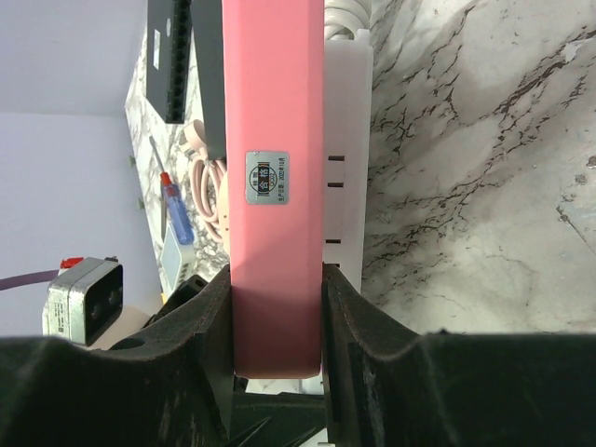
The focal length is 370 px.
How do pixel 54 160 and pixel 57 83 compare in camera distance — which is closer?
pixel 57 83

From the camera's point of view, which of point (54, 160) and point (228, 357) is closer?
point (228, 357)

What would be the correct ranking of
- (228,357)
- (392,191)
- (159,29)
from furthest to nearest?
(159,29) > (392,191) > (228,357)

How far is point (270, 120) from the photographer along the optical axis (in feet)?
0.360

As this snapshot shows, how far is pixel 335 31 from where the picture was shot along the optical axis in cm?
19.1

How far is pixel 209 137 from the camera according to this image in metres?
0.375

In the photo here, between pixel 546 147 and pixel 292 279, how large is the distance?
12.4cm

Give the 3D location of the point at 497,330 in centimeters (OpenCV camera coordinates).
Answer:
(9.9, 5.2, 18.2)

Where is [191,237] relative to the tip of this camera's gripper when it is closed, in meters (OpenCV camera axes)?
(-0.153, -0.004, 0.380)

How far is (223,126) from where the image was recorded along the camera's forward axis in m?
0.345

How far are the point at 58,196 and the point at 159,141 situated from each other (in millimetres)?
288

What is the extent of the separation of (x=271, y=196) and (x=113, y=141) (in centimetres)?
82.6

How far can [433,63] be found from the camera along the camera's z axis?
0.191m

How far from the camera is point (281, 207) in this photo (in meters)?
0.113

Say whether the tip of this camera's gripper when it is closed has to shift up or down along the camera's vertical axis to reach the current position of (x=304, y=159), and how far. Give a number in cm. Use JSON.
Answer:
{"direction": "up", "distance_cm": 4.0}

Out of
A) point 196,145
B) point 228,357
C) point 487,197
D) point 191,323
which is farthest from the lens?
point 196,145

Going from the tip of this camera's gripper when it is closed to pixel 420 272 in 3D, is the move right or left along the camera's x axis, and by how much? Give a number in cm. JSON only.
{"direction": "right", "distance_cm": 7.7}

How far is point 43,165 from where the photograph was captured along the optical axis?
721 mm

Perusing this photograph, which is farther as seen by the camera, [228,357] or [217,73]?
[217,73]

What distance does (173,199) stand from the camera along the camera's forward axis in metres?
0.545

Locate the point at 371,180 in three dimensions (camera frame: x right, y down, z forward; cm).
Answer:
(4.6, -3.0, 23.7)

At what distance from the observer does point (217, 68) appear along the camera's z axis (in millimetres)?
339

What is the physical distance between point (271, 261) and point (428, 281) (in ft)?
0.425

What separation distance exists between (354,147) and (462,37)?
0.076 metres

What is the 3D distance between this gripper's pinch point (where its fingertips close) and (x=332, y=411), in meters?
0.057

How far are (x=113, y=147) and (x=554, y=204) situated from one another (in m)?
0.851

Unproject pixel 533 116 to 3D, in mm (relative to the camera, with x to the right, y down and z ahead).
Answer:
(101, -47, 156)
